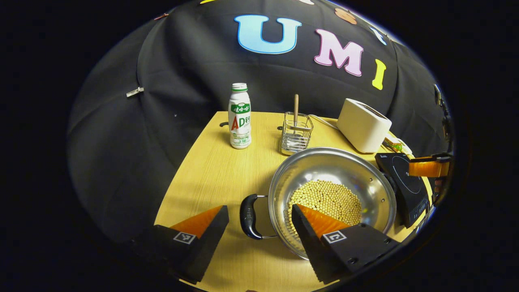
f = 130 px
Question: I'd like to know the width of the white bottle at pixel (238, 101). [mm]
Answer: approximately 53 mm

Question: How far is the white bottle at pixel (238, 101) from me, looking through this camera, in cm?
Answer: approximately 27.8 cm

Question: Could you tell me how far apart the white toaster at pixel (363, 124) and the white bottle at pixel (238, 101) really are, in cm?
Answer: approximately 42.2 cm

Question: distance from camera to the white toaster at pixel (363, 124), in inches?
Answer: approximately 13.5 in

